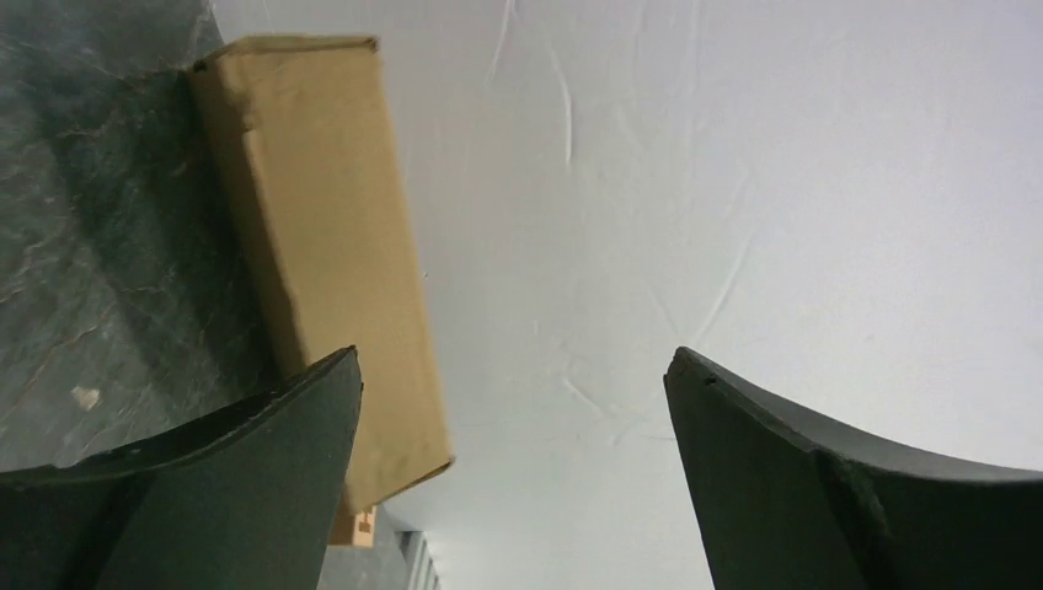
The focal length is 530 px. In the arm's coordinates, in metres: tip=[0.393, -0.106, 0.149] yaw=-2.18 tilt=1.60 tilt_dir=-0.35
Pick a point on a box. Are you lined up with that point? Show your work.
Box: pixel (288, 91)
Going straight down, the gripper lands at: (64, 399)
Gap right in the picture ≈ -0.059 m (measured parallel to the ground, though from here the point appears right of the landing spot)
Gap up in the picture ≈ 0.091 m
Picture right, in the arm's axes = (cos(yaw), sin(yaw)) = (cos(-2.18), sin(-2.18)) = (-0.572, -0.820)
Picture up, in the arm's axes = (-sin(yaw), cos(yaw)) = (0.820, -0.572)
Move = gap right × picture right + gap up × picture up = -0.059 × (-0.572, -0.820) + 0.091 × (0.820, -0.572) = (0.108, -0.004) m
New position = tip + move = (0.393, -0.106) + (0.108, -0.004) = (0.501, -0.110) m
Distance to move = √(0.108² + (-0.004)²) = 0.108 m
Lined up (within 0.02 m)? 0.108 ≥ 0.02, so no
